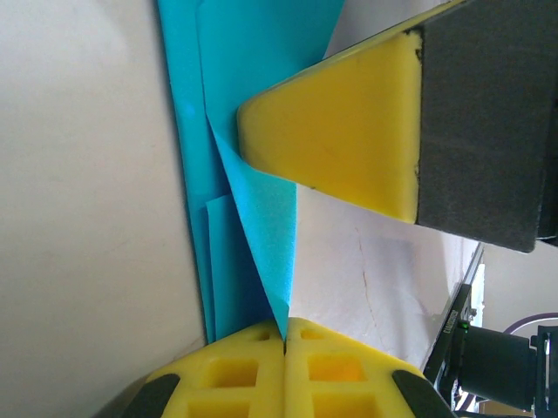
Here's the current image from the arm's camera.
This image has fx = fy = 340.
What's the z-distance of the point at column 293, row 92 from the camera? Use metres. 0.071 m
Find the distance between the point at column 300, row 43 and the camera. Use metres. 0.099 m
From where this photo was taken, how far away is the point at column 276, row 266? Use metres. 0.088 m
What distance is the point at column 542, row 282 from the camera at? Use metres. 0.548 m
